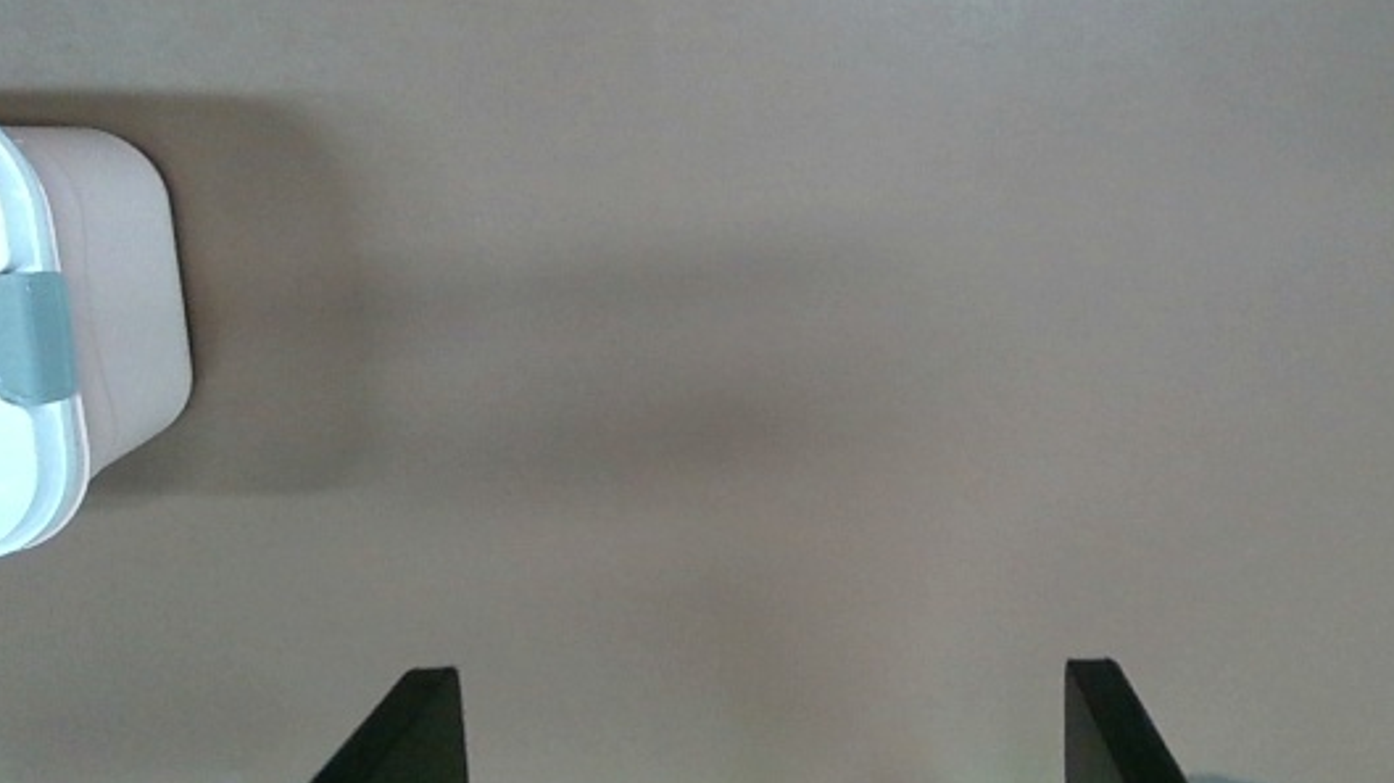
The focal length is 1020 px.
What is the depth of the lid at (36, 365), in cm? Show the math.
Actual size ≈ 18.8 cm
Opposite edges: (36, 177), (36, 541)
Apparent size = 541 - 177 = 364 px
Depth = focal length × actual size / apparent size = 1020 × 18.8 / 364 = 52.7 cm
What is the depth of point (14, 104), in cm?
62.1
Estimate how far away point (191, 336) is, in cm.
65.1
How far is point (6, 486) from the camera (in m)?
0.51
